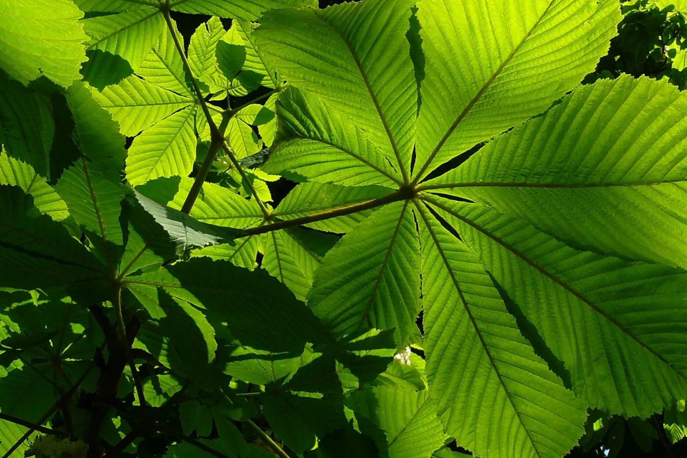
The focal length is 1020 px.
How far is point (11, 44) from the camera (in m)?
0.44
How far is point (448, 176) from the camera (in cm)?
50.8
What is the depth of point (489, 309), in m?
0.51
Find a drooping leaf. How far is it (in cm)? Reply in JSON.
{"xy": [618, 178], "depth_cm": 47.7}
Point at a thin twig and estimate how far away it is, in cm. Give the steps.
Position in the image: (246, 181)
Opposite edges: (225, 142), (268, 218)
Apparent span = √((268 - 225)² + (218 - 142)²) = 87 px
True span ≈ 5.3 cm
Distance = focal length · true span / apparent span = 1020 · 5.3 / 87 = 62.1 cm
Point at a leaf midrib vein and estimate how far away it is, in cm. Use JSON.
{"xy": [563, 285], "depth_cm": 49.5}
